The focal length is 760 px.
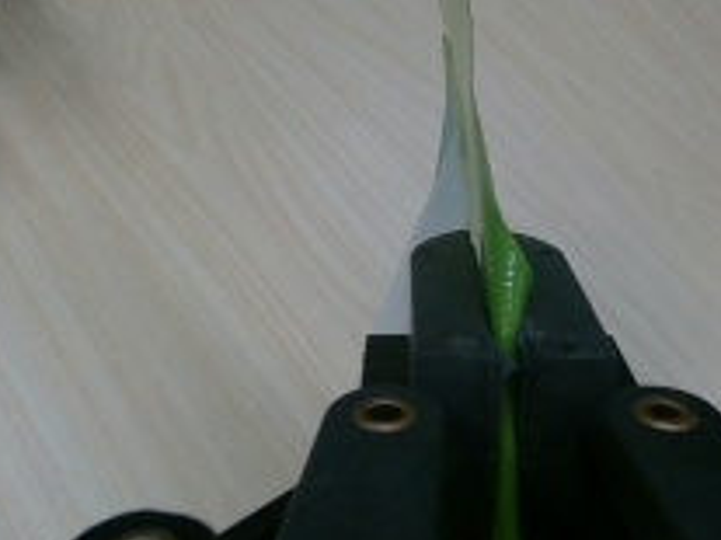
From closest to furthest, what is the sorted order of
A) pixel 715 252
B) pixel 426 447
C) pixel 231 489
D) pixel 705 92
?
pixel 426 447
pixel 231 489
pixel 715 252
pixel 705 92

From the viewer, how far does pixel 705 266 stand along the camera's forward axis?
1.209 feet

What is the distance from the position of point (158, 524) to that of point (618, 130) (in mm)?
382

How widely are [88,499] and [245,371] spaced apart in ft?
0.281

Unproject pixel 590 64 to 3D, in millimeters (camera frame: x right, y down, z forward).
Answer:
(130, -116, 415)

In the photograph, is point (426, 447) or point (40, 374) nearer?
point (426, 447)

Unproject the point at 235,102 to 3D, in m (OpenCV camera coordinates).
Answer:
(-0.067, -0.091, 0.416)

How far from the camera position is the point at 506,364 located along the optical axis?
0.080 m

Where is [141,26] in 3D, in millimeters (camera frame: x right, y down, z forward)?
(-125, -140, 439)

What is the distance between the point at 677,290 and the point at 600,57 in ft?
0.467

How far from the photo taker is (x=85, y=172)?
1.328ft

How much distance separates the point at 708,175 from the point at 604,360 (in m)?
0.355

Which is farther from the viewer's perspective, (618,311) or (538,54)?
(538,54)

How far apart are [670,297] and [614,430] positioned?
1.059 ft

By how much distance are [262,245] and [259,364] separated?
0.061 meters

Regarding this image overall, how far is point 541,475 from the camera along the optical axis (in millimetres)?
79

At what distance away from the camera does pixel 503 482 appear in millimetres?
80

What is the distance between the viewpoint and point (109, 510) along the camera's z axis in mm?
339

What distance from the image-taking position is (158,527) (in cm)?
6.3

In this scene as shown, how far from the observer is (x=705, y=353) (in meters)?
0.352

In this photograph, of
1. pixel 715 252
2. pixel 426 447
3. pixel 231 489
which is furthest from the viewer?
pixel 715 252

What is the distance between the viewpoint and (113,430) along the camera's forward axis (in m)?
0.353

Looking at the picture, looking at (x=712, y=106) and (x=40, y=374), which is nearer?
(x=40, y=374)
